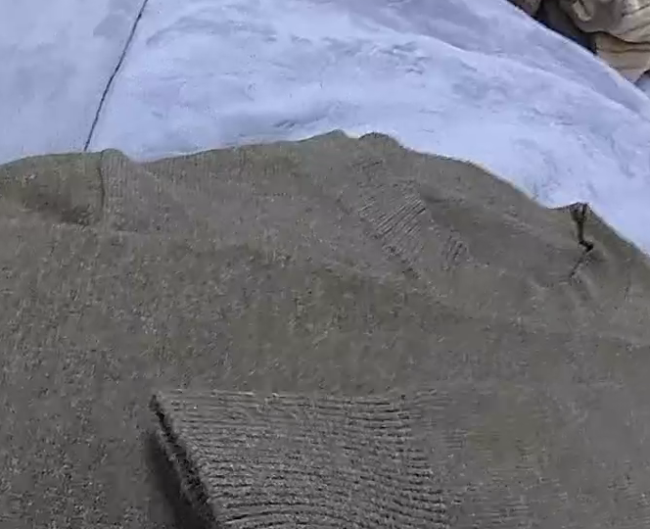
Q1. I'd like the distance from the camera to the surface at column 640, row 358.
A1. About 9.5 inches.

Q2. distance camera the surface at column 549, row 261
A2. About 10.4 inches.

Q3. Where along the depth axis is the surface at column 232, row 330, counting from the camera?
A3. About 6.5 inches.

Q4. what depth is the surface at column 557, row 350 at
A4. About 8.7 inches.

